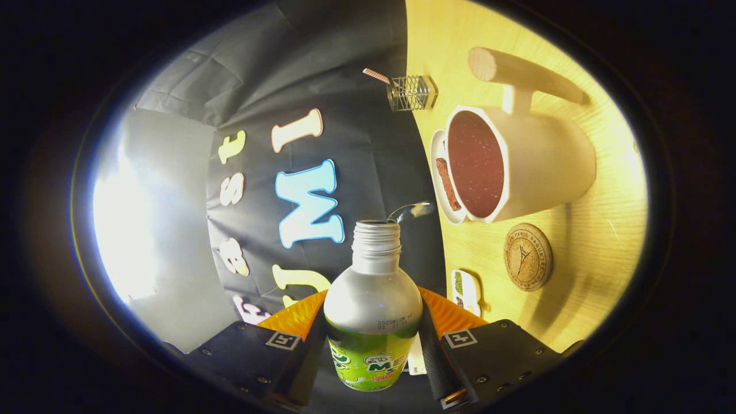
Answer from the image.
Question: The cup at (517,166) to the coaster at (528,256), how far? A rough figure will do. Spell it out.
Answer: Six inches

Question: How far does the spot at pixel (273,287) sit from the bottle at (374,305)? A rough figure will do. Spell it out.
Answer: Thirty-three inches

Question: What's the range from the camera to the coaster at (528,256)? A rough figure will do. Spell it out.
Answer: Six inches

